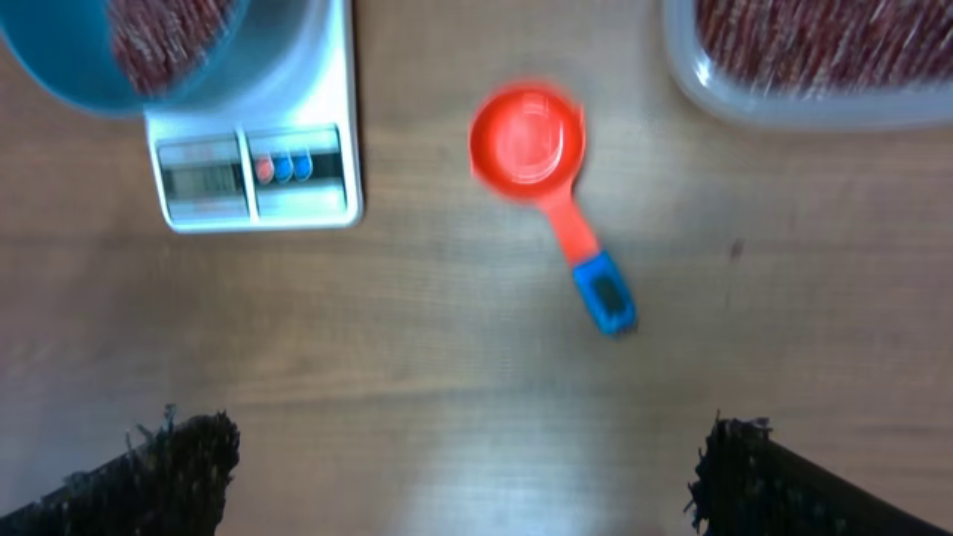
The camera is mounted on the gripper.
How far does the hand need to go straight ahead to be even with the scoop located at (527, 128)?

0.211 m.

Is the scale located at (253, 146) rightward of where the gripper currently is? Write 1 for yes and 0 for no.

0

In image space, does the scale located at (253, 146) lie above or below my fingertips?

Above.

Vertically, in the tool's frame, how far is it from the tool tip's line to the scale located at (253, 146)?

Up by 0.011 m.

